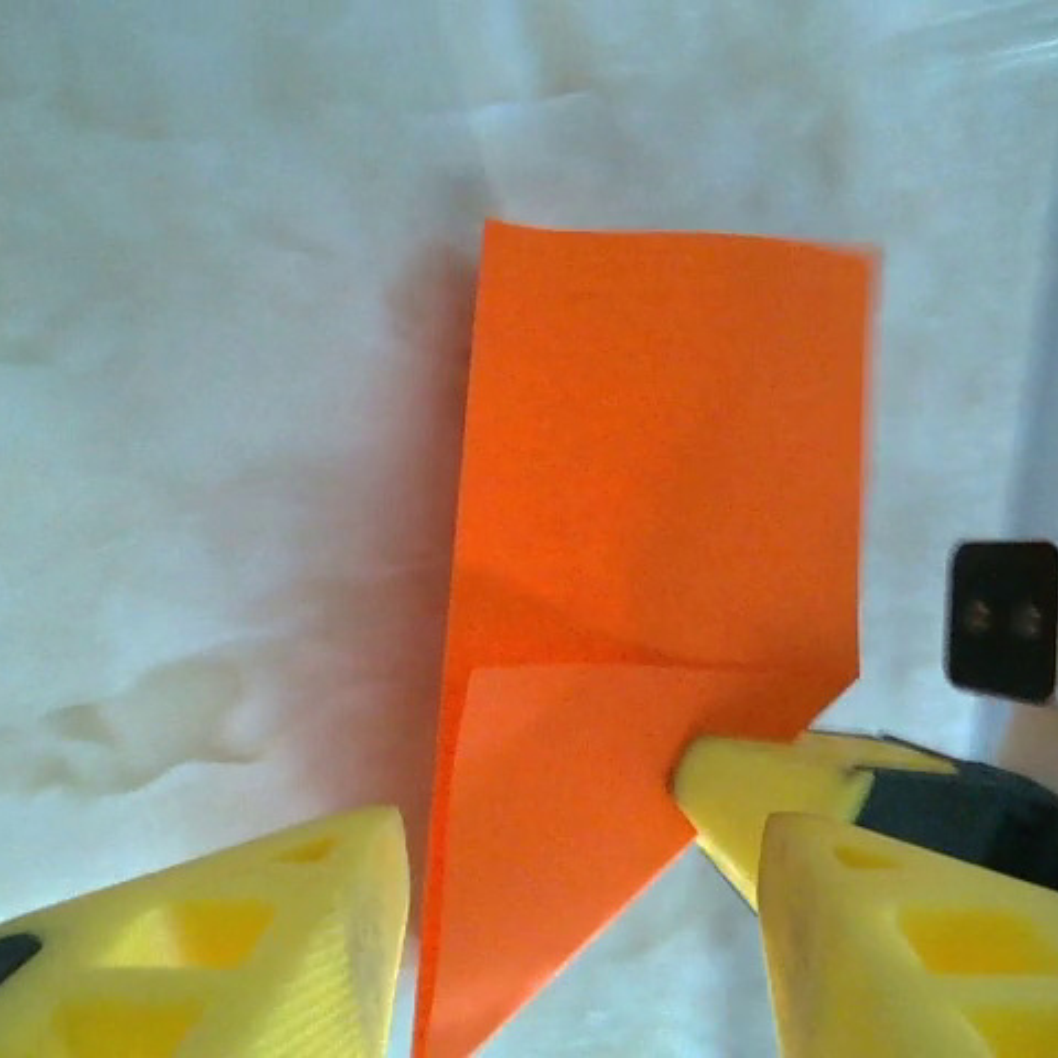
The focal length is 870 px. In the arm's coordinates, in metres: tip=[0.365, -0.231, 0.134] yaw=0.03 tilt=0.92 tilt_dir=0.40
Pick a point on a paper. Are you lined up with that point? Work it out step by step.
Paper: pixel (660, 486)
Spot straight below the gripper: (112, 643)
Error right in the picture ≈ 0.102 m
Error up in the picture ≈ 0.027 m
Picture right, in the arm's axes = (cos(yaw), sin(yaw)) = (cos(0.03), sin(0.03)) = (1.000, 0.030)
Picture up, in the arm's axes = (-sin(yaw), cos(yaw)) = (-0.030, 1.000)
Move = error right · picture right + error up · picture up = 0.102 · (1.000, 0.030) + 0.027 · (-0.030, 1.000) = (0.101, 0.030) m
New position = tip + move = (0.365, -0.231) + (0.101, 0.030) = (0.466, -0.201) m
Distance to move = √(0.101² + 0.030²) = 0.105 m
Lined up (within 0.02 m)? 0.105 ≥ 0.02, so no
